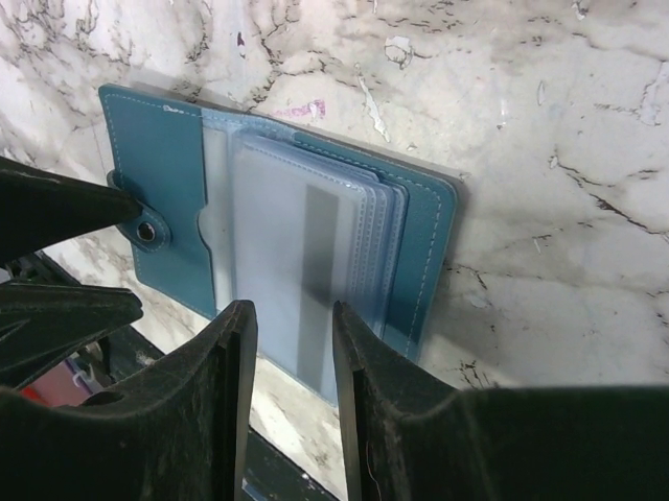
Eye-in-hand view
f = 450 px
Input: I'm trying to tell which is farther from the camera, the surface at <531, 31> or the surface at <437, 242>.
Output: The surface at <437, 242>
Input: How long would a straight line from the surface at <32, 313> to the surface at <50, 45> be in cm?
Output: 17 cm
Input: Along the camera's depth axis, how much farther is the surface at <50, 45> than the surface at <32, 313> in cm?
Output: 9 cm
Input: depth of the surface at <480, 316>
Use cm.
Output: 14 cm
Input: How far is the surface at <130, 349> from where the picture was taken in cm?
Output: 35 cm
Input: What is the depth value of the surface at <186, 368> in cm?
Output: 9 cm
